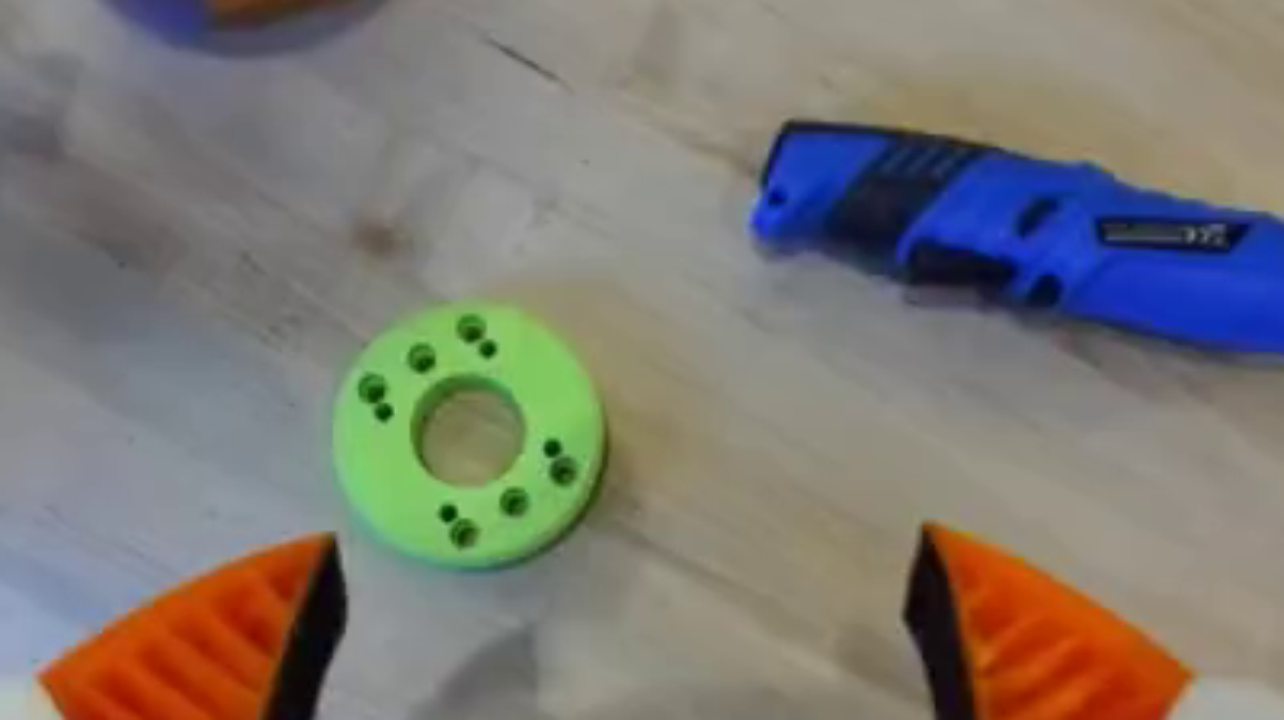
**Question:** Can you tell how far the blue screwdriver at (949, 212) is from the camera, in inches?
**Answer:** 14.9 inches

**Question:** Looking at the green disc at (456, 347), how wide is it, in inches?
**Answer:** 3.5 inches

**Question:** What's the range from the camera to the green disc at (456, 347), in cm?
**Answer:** 38.7 centimeters

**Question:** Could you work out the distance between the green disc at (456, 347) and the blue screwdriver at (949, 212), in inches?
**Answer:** 6.6 inches

